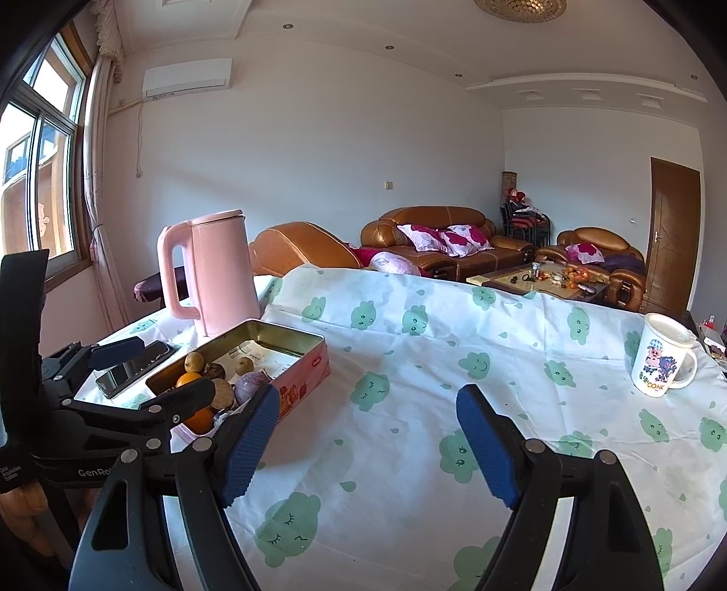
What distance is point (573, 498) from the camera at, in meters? Looks like 0.15 m.
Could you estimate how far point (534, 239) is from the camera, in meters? That's 3.34 m.
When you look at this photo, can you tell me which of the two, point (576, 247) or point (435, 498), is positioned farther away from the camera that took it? Point (576, 247) is further away.
